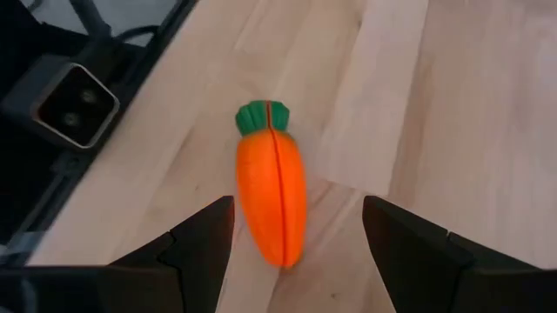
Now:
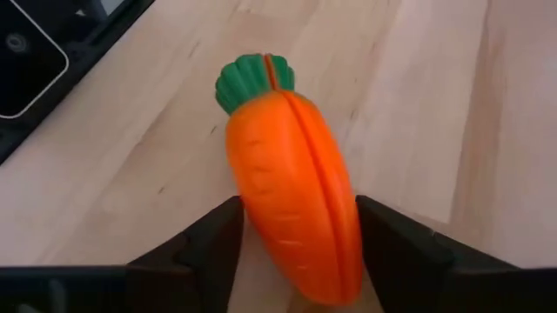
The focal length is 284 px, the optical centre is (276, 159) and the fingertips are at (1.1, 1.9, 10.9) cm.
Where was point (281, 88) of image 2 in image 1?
[273, 127]
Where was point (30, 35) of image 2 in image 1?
[94, 89]
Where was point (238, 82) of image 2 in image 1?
[248, 119]
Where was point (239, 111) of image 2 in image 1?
[246, 138]
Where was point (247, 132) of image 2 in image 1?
[247, 155]
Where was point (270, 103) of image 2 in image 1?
[262, 138]
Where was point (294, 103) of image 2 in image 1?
[276, 140]
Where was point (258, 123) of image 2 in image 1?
[253, 151]
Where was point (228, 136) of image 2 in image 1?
[237, 154]
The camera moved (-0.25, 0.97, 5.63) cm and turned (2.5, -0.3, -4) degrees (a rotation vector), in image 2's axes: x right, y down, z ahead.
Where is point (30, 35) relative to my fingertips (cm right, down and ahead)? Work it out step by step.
In image 1: (94, 89)
Lens distortion: small
Without the rotation = (94, 89) rotated by (-2.5, 0.3, 4) degrees = (103, 90)
Parallax in x = 103 - 30 = 73 px
Pixels from centre = 103 - 276 = -173 px
Depth = (focal length * move right - pixels from centre * move ahead) / parallax = (284 * (-0.25) - (-173) * 5.63) / 73 = (-71 - (-973.99)) / 73 = 902.99 / 73 = 12.4 cm
Right of the camera ≈ -10.9 cm
Down from the camera ≈ -5.5 cm
From the fingertips = (right, down, depth) - fingertips = (-10.9, -5.5, 12.4) - (1.1, 1.9, 10.9) = (-12.0, -7.4, 1.5) cm
Between the fingers? no
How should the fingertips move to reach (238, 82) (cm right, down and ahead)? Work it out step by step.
In image 1: (248, 119)
Lens distortion: small
Without the rotation = (248, 119) rotated by (-2.5, 0.3, 4) degrees = (252, 130)
Parallax in y = 130 - 82 = 48 px
Pixels from centre = 130 - 159 = -29 px
Depth = (focal length * move down - pixels from centre * move ahead) / parallax = (284 * 0.97 - (-29) * 5.63) / 48 = (275.48 - (-163.27)) / 48 = 438.75 / 48 = 9.1 cm
Right of the camera = (x - centre x) * depth / focal length = (238 - 276) * 9.1 / 284 = -1.2 cm
Down from the camera = (y - centre y) * depth / focal length = (82 - 159) * 9.1 / 284 = -2.5 cm
From the fingertips = (right, down, depth) - fingertips = (-1.2, -2.5, 9.1) - (1.1, 1.9, 10.9) = (-2.3, -4.4, -1.8) cm
Between the fingers? no
